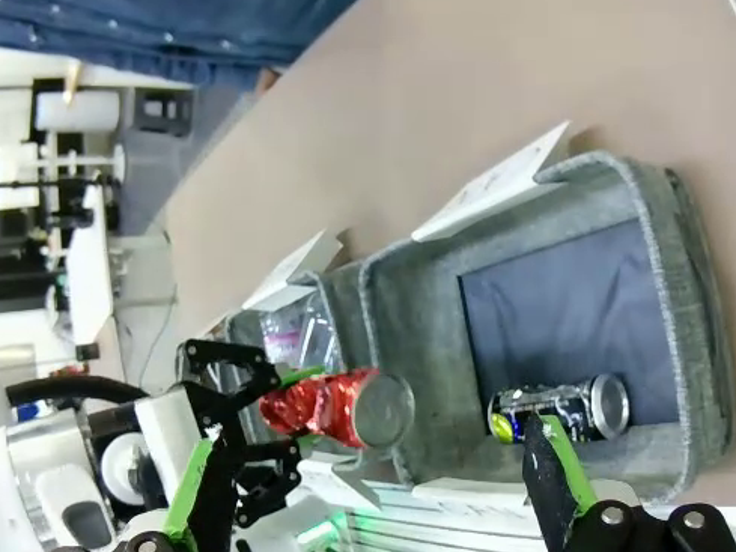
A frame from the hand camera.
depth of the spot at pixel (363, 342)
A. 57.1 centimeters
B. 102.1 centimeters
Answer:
A
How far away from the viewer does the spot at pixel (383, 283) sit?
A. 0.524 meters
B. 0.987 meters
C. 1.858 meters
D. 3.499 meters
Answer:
A
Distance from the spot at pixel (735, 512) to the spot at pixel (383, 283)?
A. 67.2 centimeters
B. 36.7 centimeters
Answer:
B
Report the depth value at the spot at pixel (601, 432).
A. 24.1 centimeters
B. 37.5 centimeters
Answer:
B
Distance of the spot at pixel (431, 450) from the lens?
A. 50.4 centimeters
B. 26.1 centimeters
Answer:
A
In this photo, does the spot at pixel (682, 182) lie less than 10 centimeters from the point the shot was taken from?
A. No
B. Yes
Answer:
A
